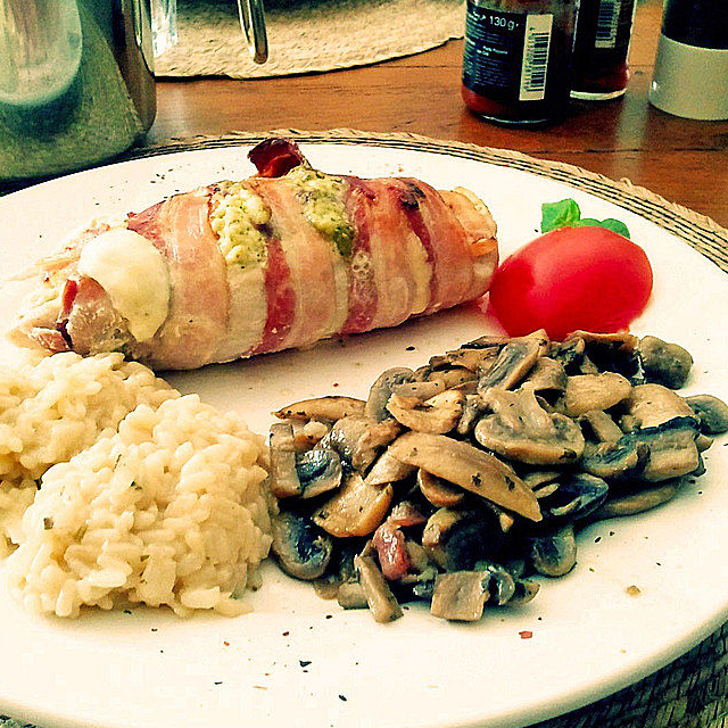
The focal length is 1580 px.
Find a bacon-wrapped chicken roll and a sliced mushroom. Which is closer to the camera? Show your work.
Bacon-wrapped chicken roll: at (263, 265), depth ≈ 48.2 cm
Sliced mushroom: at (468, 470), depth ≈ 40.1 cm
Depths: 40.1 < 48.2
Closer: sliced mushroom
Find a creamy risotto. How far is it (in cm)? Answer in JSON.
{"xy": [90, 484], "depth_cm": 39.7}
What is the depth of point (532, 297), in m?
0.511
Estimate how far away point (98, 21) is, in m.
0.560
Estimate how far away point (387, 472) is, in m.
0.412
